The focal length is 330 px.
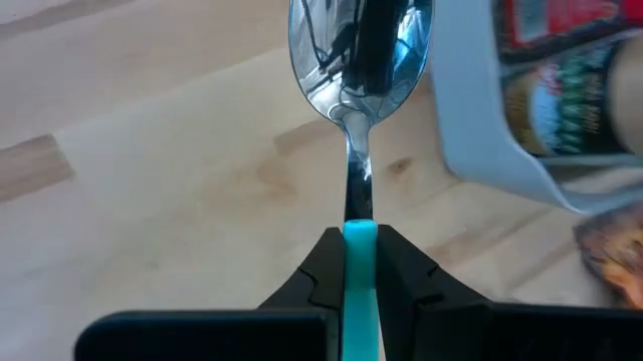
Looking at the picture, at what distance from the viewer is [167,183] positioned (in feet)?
0.549

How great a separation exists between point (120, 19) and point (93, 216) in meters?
0.097

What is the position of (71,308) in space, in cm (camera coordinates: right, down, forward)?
(-12.5, 6.2, 16.0)

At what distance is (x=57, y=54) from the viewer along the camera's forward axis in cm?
15.0

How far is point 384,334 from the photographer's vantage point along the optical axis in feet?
0.255

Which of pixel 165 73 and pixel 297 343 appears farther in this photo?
pixel 165 73

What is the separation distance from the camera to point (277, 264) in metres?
0.187

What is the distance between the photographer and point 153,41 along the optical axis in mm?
160

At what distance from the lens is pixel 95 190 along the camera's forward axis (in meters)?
0.158

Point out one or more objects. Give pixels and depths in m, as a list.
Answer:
- spoon [359,60]: 0.092 m
- tray [482,120]: 0.165 m

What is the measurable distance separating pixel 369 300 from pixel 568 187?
0.141 m

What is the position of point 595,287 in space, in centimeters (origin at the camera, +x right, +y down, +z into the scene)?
(22.2, 8.5, 26.4)

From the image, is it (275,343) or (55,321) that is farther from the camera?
(55,321)

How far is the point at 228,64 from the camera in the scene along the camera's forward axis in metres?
0.171

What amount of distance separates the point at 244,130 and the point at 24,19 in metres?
0.107

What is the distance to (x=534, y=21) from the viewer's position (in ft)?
0.615

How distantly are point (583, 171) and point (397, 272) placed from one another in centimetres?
15.6

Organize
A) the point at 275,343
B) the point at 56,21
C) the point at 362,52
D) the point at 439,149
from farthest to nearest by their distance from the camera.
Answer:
the point at 439,149
the point at 56,21
the point at 362,52
the point at 275,343
